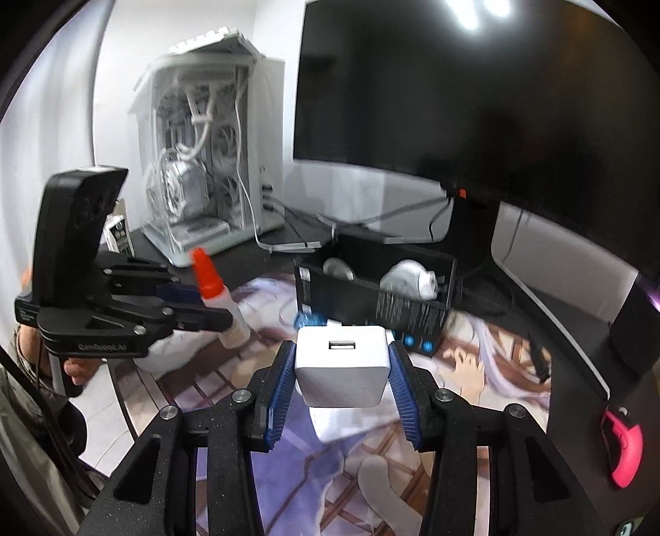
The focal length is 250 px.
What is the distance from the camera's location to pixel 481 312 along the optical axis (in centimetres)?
33.5

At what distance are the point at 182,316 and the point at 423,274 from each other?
26.0 centimetres

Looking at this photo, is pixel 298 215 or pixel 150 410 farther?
pixel 298 215

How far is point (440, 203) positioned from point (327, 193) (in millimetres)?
394

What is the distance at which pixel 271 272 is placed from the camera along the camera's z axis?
1.332ft

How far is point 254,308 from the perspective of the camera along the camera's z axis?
32.7 cm

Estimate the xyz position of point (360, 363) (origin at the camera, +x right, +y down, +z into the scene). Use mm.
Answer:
(8, 33, 105)

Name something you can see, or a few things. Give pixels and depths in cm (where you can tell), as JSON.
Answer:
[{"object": "pink mouse", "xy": [623, 450]}, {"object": "glue bottle", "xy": [236, 332], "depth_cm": 18.6}, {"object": "white PC case", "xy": [206, 165]}, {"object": "white USB charger block", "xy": [343, 365], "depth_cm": 10.4}]

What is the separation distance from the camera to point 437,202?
0.616m

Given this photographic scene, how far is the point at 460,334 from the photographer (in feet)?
0.976

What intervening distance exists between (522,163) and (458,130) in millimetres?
87

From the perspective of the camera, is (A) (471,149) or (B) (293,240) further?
(B) (293,240)

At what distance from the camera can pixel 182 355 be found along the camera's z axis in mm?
233

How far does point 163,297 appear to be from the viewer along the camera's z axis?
159mm

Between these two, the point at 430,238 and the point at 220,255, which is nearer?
the point at 220,255

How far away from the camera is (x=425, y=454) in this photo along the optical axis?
170mm

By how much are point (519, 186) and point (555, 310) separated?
0.271 meters

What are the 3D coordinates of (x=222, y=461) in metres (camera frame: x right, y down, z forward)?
(-0.030, 0.044, 0.047)
